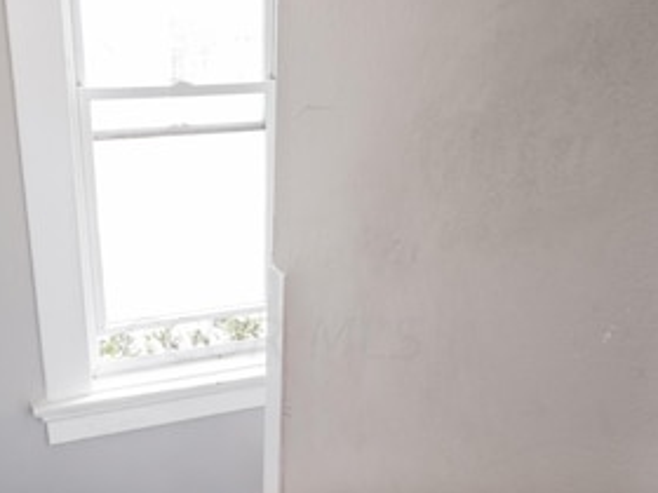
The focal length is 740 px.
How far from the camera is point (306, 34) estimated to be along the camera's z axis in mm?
1272

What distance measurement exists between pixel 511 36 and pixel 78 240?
1.54 meters

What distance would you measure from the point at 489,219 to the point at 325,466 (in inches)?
25.7

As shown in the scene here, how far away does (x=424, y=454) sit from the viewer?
1.10m

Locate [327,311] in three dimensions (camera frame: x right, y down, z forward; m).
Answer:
(0.00, 0.12, 1.30)

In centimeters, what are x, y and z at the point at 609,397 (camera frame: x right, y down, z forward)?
(30, 16, 79)

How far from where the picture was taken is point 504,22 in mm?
886

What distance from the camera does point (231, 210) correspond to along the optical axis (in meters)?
2.44

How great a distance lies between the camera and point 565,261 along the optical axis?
2.75 ft

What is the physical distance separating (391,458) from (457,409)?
213 mm

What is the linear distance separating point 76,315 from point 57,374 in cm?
19

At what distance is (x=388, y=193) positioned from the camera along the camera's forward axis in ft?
3.66

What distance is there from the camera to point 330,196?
127 cm

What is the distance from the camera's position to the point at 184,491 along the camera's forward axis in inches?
97.3

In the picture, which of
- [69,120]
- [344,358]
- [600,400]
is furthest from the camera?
[69,120]

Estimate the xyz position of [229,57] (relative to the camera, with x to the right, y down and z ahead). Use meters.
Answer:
(-0.31, -0.56, 2.30)

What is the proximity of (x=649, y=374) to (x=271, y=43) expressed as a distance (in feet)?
5.92

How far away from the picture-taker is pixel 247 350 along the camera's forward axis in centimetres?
254

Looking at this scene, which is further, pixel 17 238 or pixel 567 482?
pixel 17 238

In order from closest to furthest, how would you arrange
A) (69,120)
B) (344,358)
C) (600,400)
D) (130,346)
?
(600,400)
(344,358)
(69,120)
(130,346)

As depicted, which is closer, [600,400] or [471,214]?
[600,400]

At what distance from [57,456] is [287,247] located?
1294 millimetres

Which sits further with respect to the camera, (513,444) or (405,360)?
(405,360)
